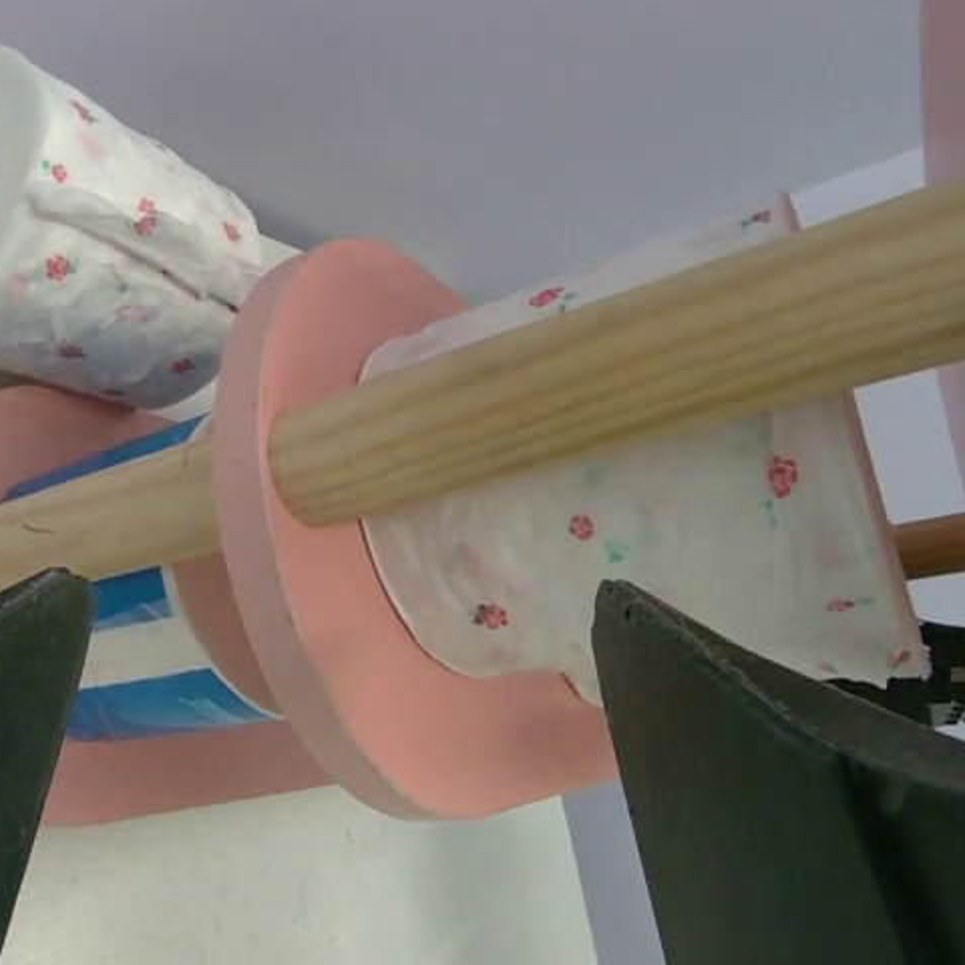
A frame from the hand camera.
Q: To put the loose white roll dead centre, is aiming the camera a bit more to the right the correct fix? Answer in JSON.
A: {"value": "no"}
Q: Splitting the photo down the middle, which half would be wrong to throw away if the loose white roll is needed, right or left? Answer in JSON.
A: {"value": "left"}
